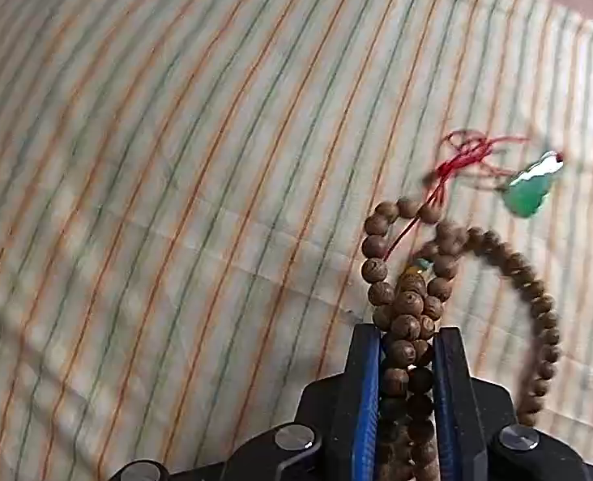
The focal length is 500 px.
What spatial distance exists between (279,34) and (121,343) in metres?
0.124

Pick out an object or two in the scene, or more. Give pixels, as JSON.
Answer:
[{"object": "brown wooden bead necklace", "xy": [414, 300]}]

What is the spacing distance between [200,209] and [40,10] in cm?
10.9

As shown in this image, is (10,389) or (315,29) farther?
(315,29)

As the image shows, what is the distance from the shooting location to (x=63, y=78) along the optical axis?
0.163 metres

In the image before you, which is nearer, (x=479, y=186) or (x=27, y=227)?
(x=27, y=227)

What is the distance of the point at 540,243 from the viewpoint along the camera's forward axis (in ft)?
0.575

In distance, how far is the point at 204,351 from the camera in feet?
0.499

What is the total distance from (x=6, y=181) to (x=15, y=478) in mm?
98

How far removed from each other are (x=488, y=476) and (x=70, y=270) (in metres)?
0.135

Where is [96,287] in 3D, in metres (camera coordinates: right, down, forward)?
(-0.065, 0.015, 0.152)

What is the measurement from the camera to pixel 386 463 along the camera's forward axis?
4.71 inches

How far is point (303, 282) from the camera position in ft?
0.528

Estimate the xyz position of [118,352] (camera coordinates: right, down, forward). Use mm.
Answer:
(-57, 35, 149)

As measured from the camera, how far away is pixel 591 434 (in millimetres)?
159

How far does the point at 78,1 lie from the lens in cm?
17.0

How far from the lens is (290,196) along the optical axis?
0.544 ft
